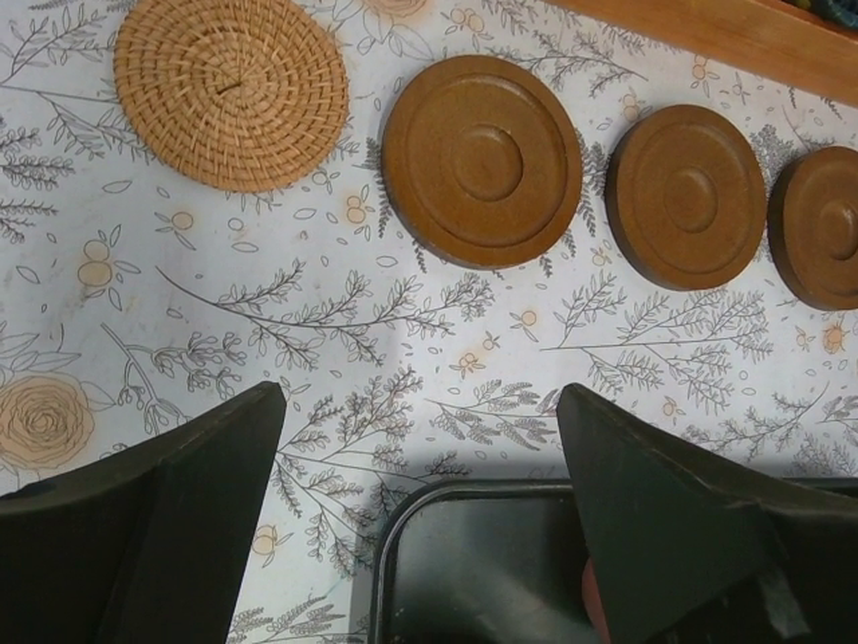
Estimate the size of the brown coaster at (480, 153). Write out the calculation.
Physical size ≈ 10.7 cm
Opposite edges: (481, 57), (481, 266)
Size in the image = 266 − 57 = 209 px
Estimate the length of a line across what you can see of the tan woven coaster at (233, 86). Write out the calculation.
Physical size ≈ 9.7 cm
Opposite edges: (119, 95), (346, 95)
Size in the image = 346 − 119 = 227 px
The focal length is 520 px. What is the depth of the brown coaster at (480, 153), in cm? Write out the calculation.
Depth = focal length × physical size / size in the image = 520 × 10.7 / 209 = 26.6 cm
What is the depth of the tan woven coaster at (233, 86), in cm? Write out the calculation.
Depth = focal length × physical size / size in the image = 520 × 9.7 / 227 = 22.2 cm
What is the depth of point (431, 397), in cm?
26.5
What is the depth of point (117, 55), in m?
0.217
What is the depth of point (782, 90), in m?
0.342
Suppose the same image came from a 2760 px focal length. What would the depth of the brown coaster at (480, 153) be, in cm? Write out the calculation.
Depth = focal length × physical size / size in the image = 2760 × 10.7 / 209 = 141.3 cm
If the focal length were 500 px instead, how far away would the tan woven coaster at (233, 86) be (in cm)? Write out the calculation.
Depth = focal length × physical size / size in the image = 500 × 9.7 / 227 = 21.4 cm
